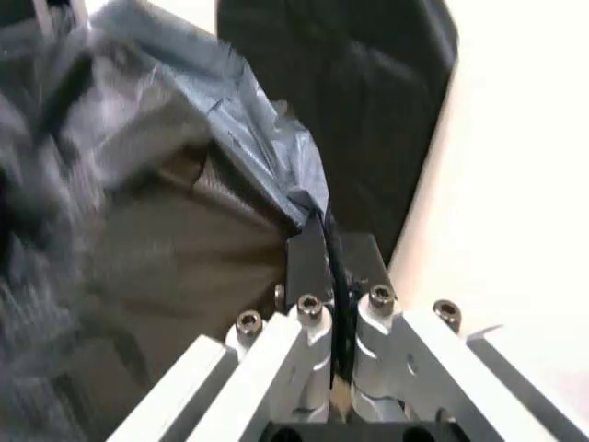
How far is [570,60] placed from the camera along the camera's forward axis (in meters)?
0.271

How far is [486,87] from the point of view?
311mm

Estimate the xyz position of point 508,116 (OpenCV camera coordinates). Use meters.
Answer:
(0.225, -0.081, 0.309)

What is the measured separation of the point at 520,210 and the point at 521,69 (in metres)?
0.113

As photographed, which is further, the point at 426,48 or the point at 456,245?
the point at 456,245

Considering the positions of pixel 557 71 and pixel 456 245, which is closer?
pixel 557 71

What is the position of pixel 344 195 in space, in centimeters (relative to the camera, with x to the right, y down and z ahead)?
(7.1, -2.6, 40.4)

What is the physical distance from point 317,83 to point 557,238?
0.972ft

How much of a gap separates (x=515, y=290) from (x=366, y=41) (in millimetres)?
284

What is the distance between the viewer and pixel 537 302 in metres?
0.349

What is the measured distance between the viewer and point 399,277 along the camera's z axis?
445 millimetres

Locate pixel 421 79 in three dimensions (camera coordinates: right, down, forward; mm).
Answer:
(134, -109, 308)

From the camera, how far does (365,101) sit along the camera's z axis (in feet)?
1.145

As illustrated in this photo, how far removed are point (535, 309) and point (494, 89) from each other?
203 mm

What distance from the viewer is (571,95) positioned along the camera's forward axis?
10.93 inches

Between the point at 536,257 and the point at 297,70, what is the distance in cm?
32.5

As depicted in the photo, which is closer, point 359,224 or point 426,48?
point 426,48

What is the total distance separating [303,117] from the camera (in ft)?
1.325

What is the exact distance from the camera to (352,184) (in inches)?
15.41

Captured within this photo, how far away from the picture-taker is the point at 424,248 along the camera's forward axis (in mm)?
408

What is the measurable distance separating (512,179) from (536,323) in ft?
0.465
